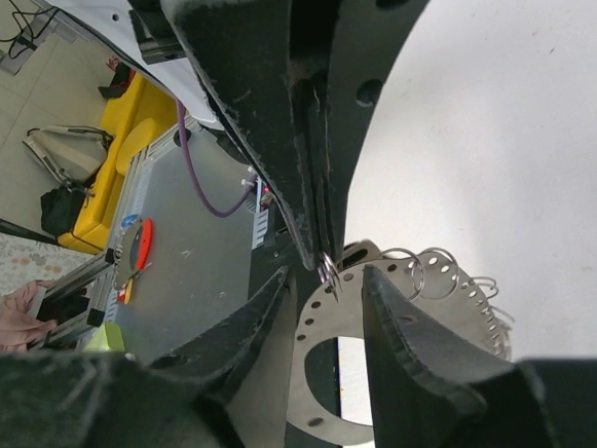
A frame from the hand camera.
When pixel (44, 238) and pixel (280, 226) are compared by camera distance, the farther is pixel (44, 238).
The distance between the lens and pixel (66, 171) is 8.7 feet.
The picture puts pixel (149, 271) at a depth of 2.5 feet.
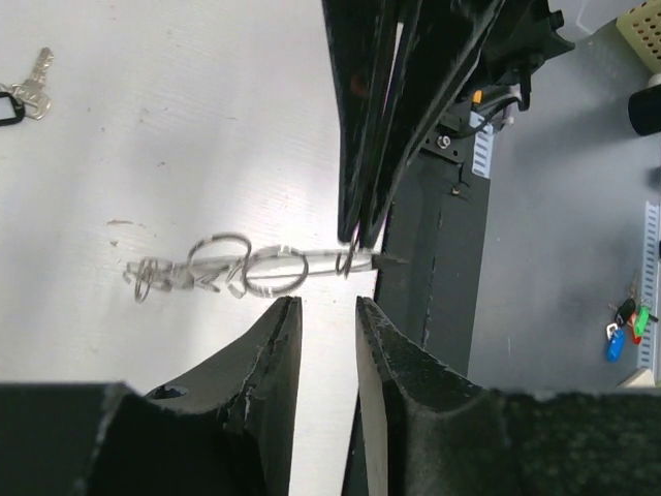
When pixel (523, 318) and pixel (407, 326) are compared by camera distance, the farther is pixel (523, 318).
The distance between the lens and pixel (234, 295) is 1.2 feet.
The picture puts pixel (391, 237) at a depth of 1.5 feet.
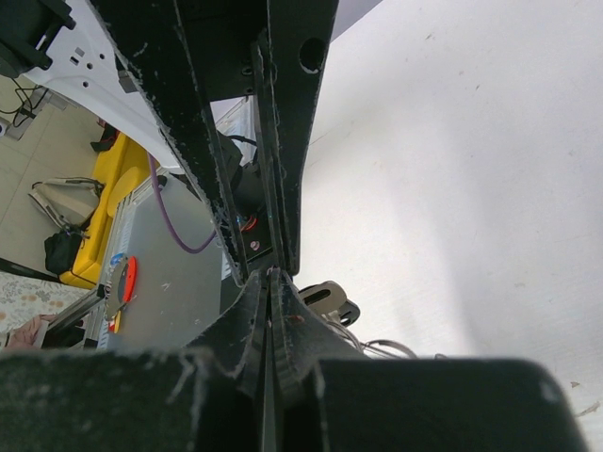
When pixel (55, 247) and pixel (458, 345) are compared by camera distance, the farther is pixel (55, 247).
The distance between the lens and pixel (414, 151) is 1.5 feet.
The picture puts pixel (374, 246) at a depth of 1.5 feet.
